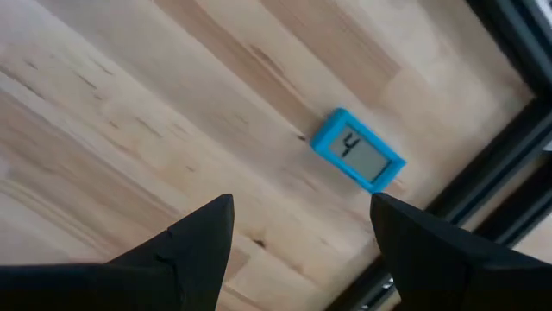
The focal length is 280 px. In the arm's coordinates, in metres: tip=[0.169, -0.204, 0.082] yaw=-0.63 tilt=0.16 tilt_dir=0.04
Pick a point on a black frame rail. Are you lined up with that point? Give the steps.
Black frame rail: at (509, 168)
Where the gripper would land: (280, 147)
Error right in the image: about 0.171 m
Error up in the image: about -0.018 m
Image right, in the arm's axes = (cos(yaw), sin(yaw)) = (cos(-0.63), sin(-0.63)) = (0.808, -0.589)
Image up, in the arm's axes = (-sin(yaw), cos(yaw)) = (0.589, 0.808)
Move = error right * image right + error up * image up = 0.171 * (0.808, -0.589) + (-0.018) * (0.589, 0.808) = (0.128, -0.115) m
New position = tip + move = (0.169, -0.204) + (0.128, -0.115) = (0.297, -0.319) m
Length of the move = sqrt(0.128^2 + (-0.115)^2) = 0.172 m
Lined up (within 0.02 m)? 0.172 >= 0.02, so no
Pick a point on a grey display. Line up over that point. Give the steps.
Grey display: at (357, 161)
Where the gripper would land: (280, 147)
Error right in the image: about 0.053 m
Error up in the image: about -0.010 m
Image right, in the arm's axes = (cos(yaw), sin(yaw)) = (cos(-0.63), sin(-0.63)) = (0.808, -0.589)
Image up, in the arm's axes = (-sin(yaw), cos(yaw)) = (0.589, 0.808)
Move = error right * image right + error up * image up = 0.053 * (0.808, -0.589) + (-0.010) * (0.589, 0.808) = (0.037, -0.039) m
New position = tip + move = (0.169, -0.204) + (0.037, -0.039) = (0.206, -0.243) m
Length of the move = sqrt(0.037^2 + (-0.039)^2) = 0.054 m
Lined up before the move (within 0.02 m)? 0.054 >= 0.02, so no
